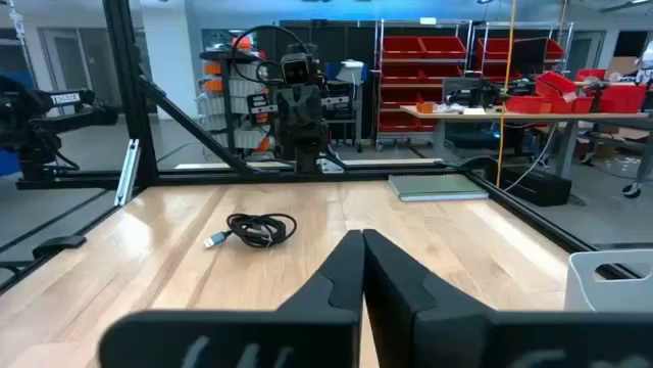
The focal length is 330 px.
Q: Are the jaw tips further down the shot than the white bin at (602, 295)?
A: No.
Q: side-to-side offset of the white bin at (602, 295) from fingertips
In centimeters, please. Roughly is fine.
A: Estimate: 25 cm right.
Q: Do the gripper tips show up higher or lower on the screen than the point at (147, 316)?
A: The gripper tips are higher in the image.
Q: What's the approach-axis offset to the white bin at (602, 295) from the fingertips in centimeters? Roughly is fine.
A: 16 cm forward.
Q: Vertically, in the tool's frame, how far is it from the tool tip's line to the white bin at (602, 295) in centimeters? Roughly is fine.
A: 15 cm down in the wrist view.
